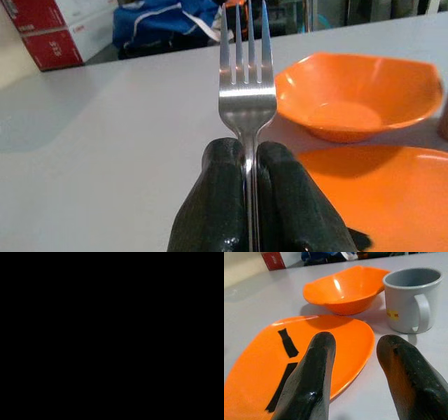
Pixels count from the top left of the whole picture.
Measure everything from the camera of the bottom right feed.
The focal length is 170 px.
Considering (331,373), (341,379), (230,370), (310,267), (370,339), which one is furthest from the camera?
(310,267)

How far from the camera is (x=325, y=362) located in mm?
69

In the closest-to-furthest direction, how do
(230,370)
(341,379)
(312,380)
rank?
(312,380) → (341,379) → (230,370)

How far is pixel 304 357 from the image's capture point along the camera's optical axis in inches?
2.95

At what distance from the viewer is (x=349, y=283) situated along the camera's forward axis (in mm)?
400

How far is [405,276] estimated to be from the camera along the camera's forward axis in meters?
0.268

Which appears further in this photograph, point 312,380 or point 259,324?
point 259,324

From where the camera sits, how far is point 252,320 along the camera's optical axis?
439 mm

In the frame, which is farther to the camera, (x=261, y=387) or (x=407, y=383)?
(x=261, y=387)

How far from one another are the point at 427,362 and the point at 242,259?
104.8 centimetres

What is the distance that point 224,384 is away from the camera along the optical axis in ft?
0.791

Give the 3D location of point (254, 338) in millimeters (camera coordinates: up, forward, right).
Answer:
(-4, 325, -154)

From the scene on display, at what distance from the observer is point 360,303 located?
0.281 meters

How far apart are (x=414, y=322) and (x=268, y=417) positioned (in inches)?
8.57

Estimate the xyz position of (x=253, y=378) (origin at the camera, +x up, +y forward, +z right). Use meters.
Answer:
(-0.061, 0.248, -0.118)

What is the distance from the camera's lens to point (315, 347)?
79 millimetres

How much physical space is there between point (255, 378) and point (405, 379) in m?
0.236

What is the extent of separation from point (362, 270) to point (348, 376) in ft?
0.927

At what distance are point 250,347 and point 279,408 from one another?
28.2cm

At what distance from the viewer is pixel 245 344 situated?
348mm

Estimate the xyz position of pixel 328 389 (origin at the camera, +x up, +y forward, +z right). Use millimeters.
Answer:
(-24, 75, -3)

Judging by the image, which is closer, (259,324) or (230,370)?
(230,370)
